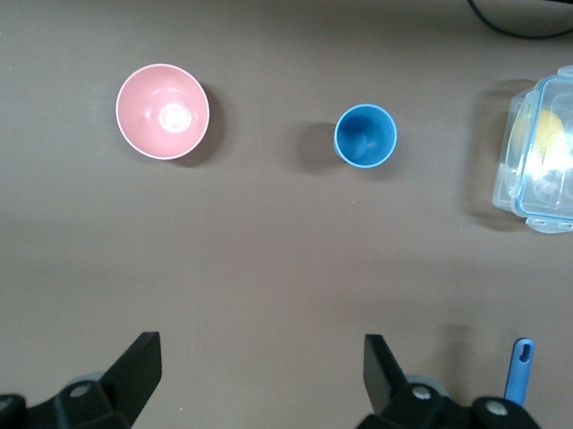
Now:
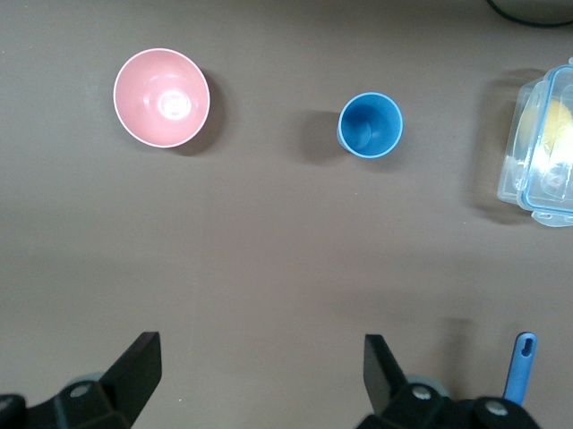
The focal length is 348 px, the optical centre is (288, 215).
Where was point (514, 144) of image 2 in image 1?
[507, 152]
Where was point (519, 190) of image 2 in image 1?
[513, 198]
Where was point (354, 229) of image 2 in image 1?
[351, 237]
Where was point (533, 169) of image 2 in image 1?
[526, 176]
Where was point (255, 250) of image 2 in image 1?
[255, 259]
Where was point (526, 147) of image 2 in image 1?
[519, 155]
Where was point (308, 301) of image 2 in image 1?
[307, 309]
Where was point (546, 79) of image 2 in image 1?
[536, 89]
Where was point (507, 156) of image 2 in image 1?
[500, 164]
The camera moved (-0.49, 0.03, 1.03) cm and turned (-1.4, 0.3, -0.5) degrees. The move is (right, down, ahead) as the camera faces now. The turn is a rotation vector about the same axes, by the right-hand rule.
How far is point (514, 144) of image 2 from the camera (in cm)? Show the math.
Match in image 1: (507, 152)
Lens distortion: small
Without the rotation = (507, 152) rotated by (1.4, -0.3, 0.5) degrees = (506, 145)
Disparity in x = 506 − 514 = -8 px, too small to triangulate
Depth by eye ≈ 53.6 cm
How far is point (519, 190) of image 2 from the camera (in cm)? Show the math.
Match in image 1: (513, 198)
Lens distortion: small
Without the rotation = (513, 198) rotated by (1.4, -0.3, 0.5) degrees = (511, 191)
Disparity in x = 511 − 519 = -8 px, too small to triangulate
Depth by eye ≈ 50.1 cm
